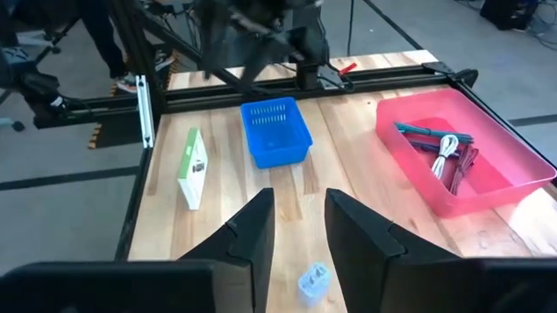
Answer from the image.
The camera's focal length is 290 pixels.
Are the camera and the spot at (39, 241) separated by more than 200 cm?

no

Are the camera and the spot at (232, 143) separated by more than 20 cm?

yes

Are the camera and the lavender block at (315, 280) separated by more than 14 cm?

yes

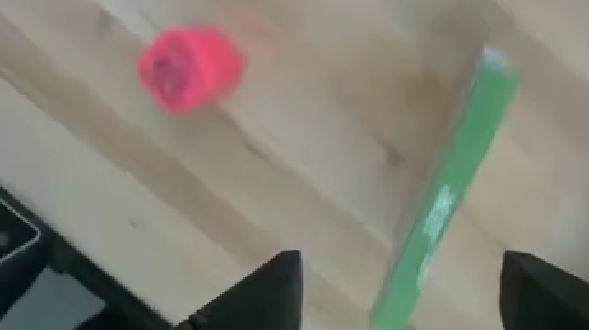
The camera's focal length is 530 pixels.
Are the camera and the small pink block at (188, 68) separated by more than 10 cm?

yes

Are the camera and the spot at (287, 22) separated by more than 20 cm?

yes

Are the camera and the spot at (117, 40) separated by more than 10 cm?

yes

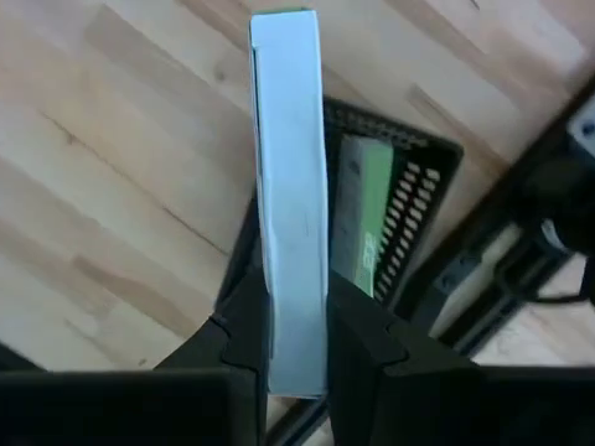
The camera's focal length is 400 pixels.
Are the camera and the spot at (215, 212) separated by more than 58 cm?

no

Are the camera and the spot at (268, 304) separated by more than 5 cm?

yes

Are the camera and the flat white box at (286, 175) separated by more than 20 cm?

no

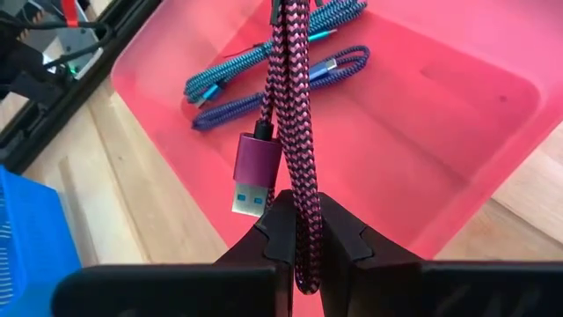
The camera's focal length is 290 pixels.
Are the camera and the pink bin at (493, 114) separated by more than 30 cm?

no

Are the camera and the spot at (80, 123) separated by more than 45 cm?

no

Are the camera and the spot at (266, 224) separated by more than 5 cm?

yes

